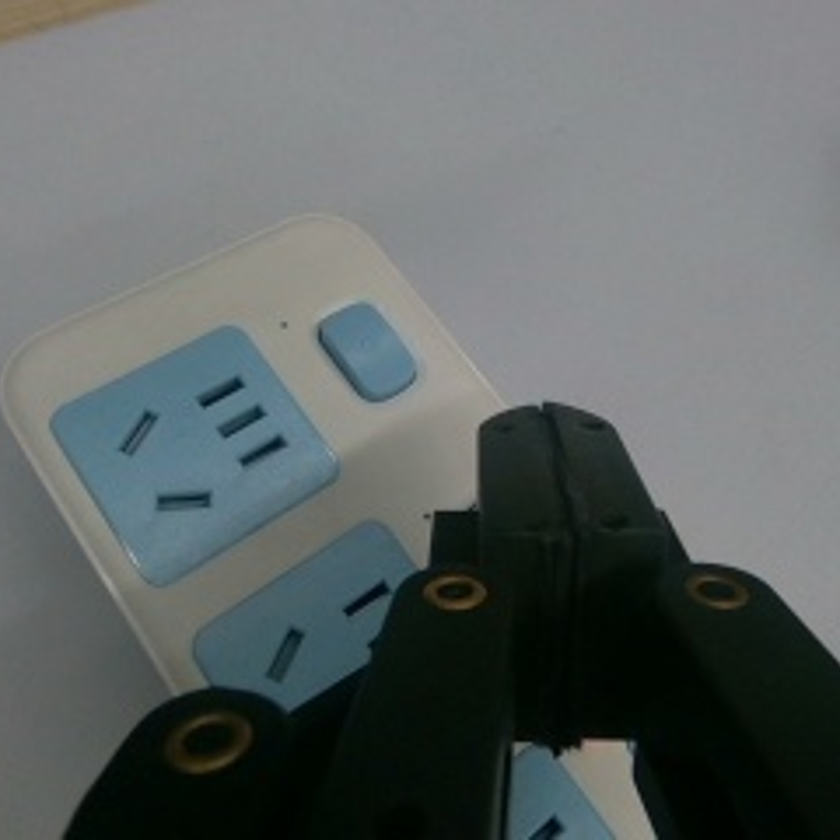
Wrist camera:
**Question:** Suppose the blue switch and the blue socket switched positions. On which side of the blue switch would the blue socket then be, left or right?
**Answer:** right

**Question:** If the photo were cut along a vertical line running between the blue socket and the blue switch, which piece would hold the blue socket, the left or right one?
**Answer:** left

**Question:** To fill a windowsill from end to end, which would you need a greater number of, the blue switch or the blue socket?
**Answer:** the blue switch

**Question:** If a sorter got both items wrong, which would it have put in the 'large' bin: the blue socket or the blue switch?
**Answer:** the blue switch

